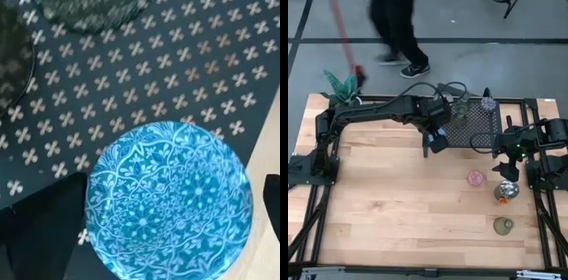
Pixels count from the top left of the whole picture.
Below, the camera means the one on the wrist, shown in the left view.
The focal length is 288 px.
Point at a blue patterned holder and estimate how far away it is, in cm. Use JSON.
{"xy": [167, 206], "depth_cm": 9.9}
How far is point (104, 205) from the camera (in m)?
0.100
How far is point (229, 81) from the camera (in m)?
0.150
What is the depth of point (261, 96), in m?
0.150
